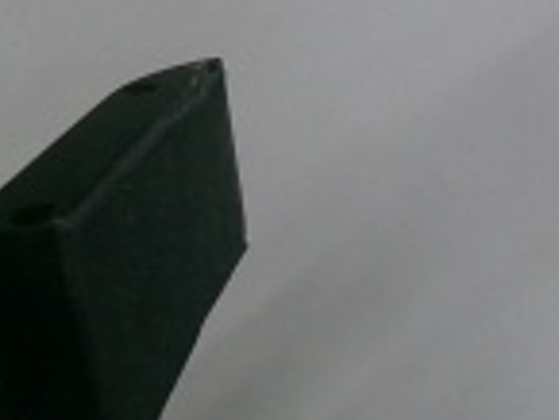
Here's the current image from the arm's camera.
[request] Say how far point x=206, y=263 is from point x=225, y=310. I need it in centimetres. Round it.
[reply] 5
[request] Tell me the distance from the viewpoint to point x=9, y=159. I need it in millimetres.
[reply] 156
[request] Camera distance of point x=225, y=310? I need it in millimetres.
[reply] 148
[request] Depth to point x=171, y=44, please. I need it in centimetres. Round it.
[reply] 16
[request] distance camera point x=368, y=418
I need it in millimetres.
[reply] 142
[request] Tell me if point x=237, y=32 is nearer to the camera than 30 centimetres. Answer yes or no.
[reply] yes
